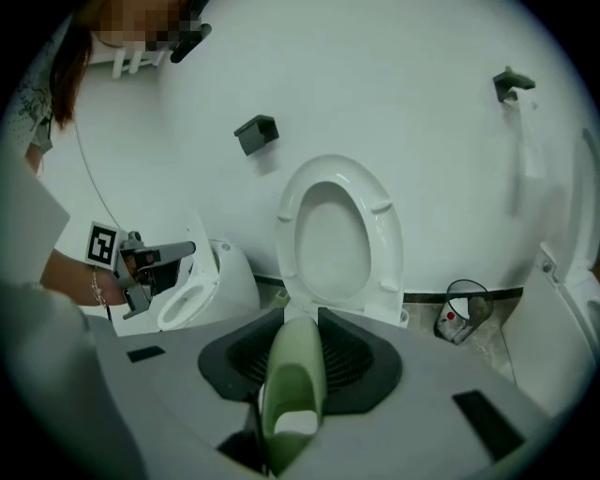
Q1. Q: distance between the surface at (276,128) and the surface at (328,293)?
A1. 71.5 centimeters.

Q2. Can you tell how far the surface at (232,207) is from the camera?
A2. 93.2 centimeters.

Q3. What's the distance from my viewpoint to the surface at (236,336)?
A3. 6.3 centimeters.

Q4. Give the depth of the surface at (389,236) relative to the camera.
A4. 27.6 centimeters.

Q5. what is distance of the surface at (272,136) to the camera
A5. 57.1 centimeters.

